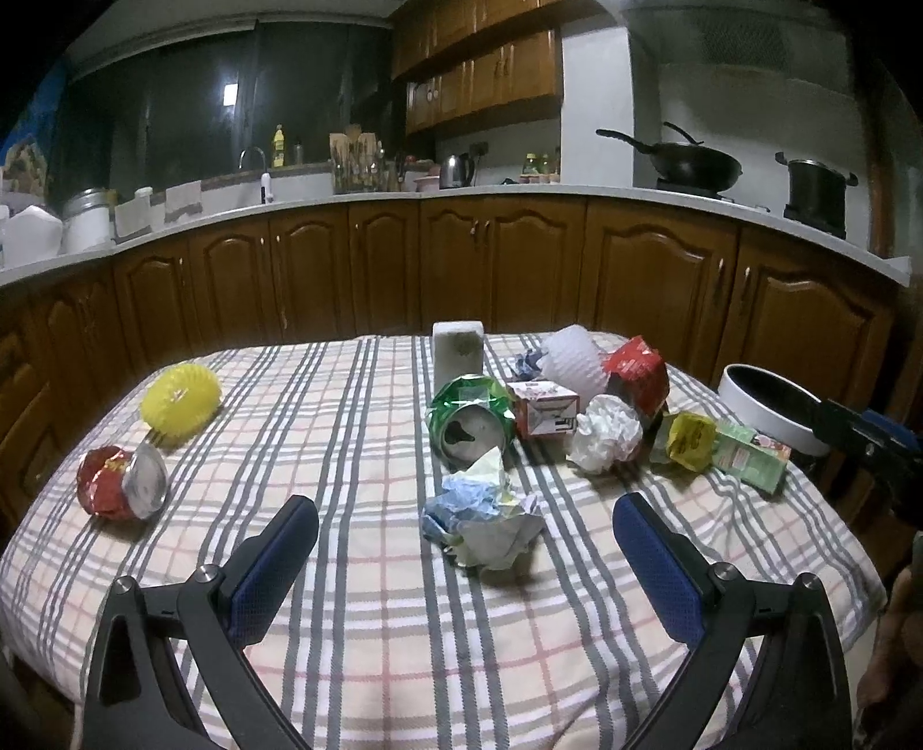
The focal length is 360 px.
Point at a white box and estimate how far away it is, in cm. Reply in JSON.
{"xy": [457, 347], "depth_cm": 34.5}
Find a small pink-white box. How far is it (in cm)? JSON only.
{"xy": [546, 408], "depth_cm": 31.1}
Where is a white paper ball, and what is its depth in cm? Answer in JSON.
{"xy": [606, 434], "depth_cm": 28.7}
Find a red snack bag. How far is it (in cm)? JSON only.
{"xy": [638, 375], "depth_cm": 29.8}
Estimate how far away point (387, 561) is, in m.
0.233
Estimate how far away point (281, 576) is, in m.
0.082
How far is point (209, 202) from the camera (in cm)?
178.3
